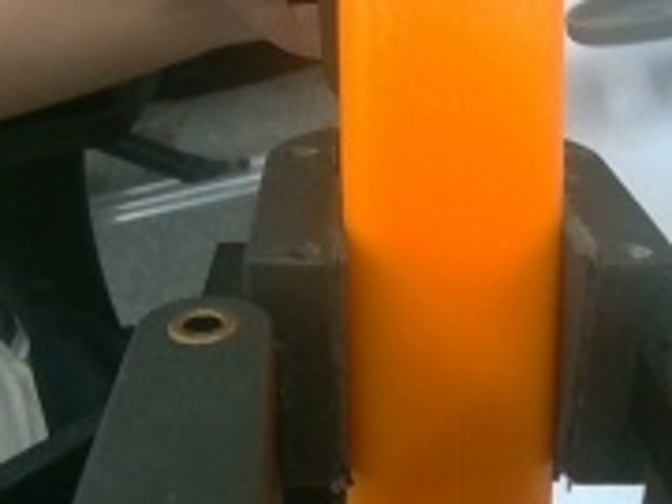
Work out how far pixel <192, 192> is from the camera's viewpoint.
142.3 cm
Between pixel <252, 80> and pixel <446, 20>, which is at greater depth?
pixel <252, 80>
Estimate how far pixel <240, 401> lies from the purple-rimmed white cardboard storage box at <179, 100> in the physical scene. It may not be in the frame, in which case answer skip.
skip
How far from pixel <509, 487> is the orange handle at <446, 136>? It may not be in the frame, in which case answer skip.
3.8 cm
